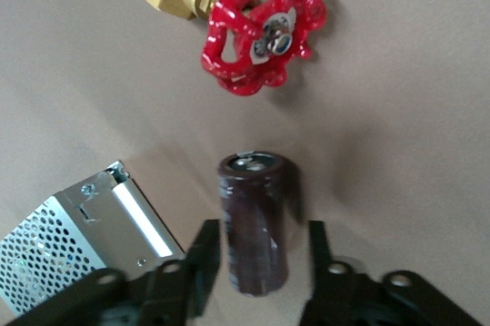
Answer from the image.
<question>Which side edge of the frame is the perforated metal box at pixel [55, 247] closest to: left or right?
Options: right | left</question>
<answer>left</answer>
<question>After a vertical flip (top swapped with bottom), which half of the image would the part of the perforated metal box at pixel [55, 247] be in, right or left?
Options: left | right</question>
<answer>left</answer>
